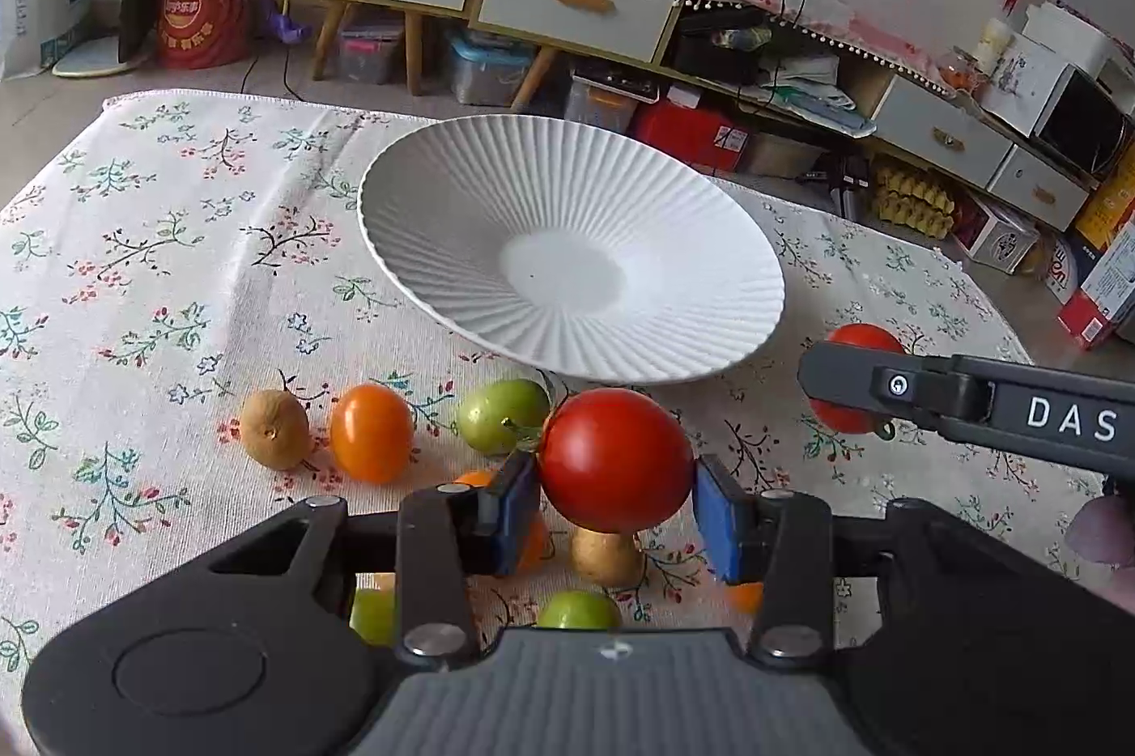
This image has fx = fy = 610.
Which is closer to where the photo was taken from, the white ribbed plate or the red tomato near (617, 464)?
The red tomato.
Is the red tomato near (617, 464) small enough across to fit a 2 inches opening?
Yes.
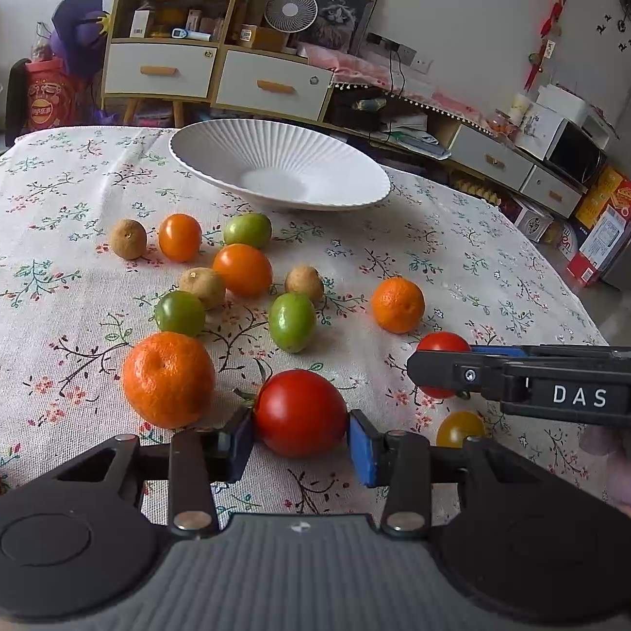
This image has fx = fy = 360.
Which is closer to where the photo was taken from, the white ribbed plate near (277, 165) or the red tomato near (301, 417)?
The red tomato.
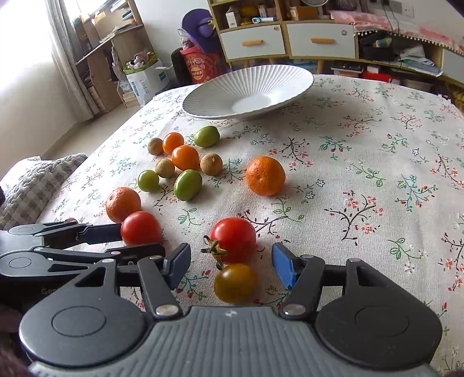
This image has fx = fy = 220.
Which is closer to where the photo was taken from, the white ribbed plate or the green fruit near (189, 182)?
The green fruit.
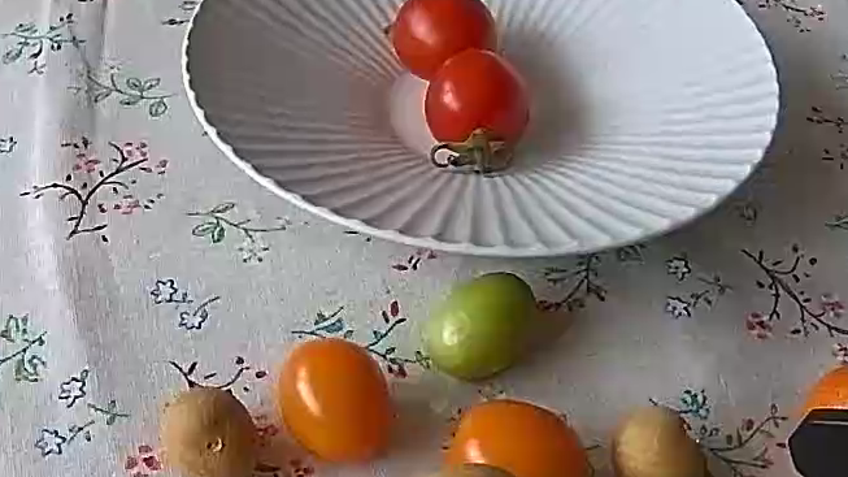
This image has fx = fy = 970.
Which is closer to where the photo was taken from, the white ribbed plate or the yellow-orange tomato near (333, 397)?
The yellow-orange tomato.
